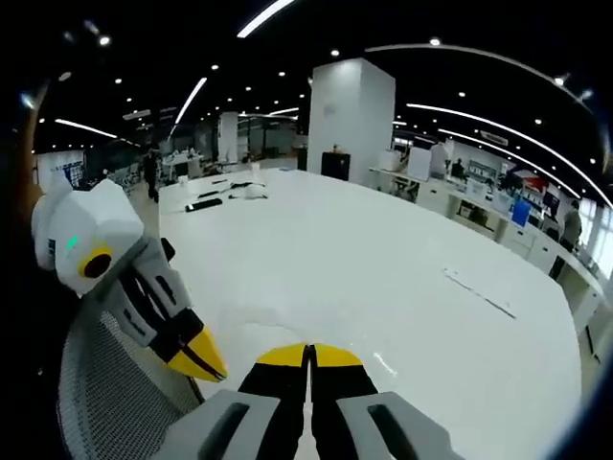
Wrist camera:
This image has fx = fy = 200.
The picture puts the point at column 189, row 122 at a depth of four hundred three centimetres.
The picture puts the white table @ column 383, row 278 at a depth of forty-three centimetres.
The picture puts the point at column 210, row 162 at a depth of four hundred forty-eight centimetres.
The picture puts the point at column 442, row 347 at a depth of twenty-six centimetres.
The picture puts the point at column 213, row 141 at a depth of four hundred fifty-six centimetres.
The picture puts the point at column 282, row 241 at a depth of fifty-five centimetres.
The point at column 452, row 363 appears at a camera distance of twenty-three centimetres.
